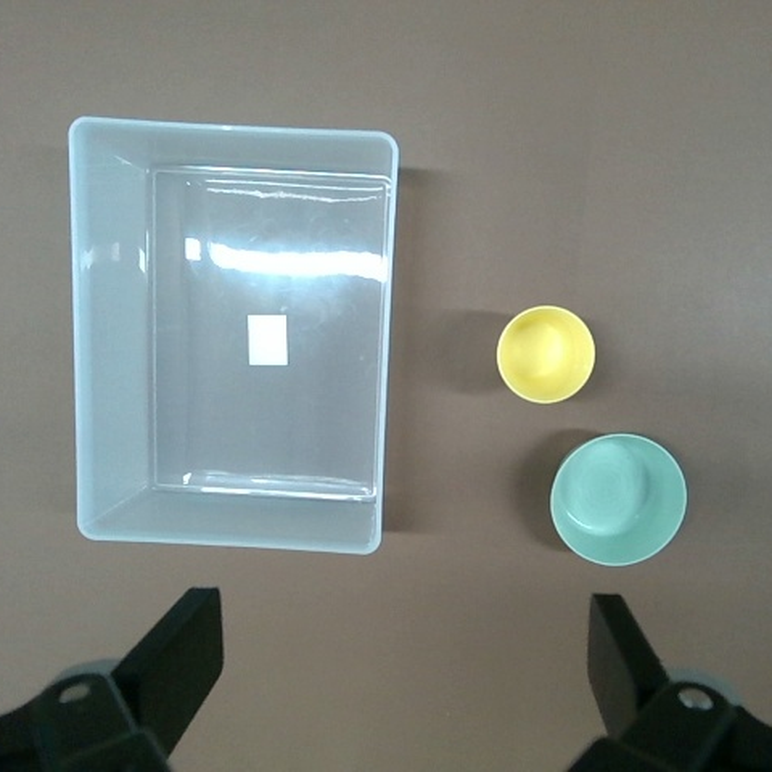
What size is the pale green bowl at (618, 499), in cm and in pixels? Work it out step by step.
Real size ≈ 12.1 cm
Edge pixels: (550, 499), (687, 499)
Size in the image = 687 − 550 = 137 px
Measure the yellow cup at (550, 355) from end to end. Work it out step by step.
Real size ≈ 8.6 cm
Edge pixels: (496, 355), (595, 355)
Size in the image = 595 − 496 = 99 px
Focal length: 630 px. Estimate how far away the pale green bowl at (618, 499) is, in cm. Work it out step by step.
Depth = focal length × real size / size in the image = 630 × 12.1 / 137 = 55.6 cm
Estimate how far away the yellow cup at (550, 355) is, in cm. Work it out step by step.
Depth = focal length × real size / size in the image = 630 × 8.6 / 99 = 54.7 cm
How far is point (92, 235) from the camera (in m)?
0.481
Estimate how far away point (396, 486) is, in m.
0.588
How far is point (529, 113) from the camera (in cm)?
54.5
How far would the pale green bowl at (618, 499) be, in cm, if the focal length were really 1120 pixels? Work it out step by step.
Depth = focal length × real size / size in the image = 1120 × 12.1 / 137 = 98.9 cm
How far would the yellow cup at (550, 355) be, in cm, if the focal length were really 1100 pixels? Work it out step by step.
Depth = focal length × real size / size in the image = 1100 × 8.6 / 99 = 95.6 cm
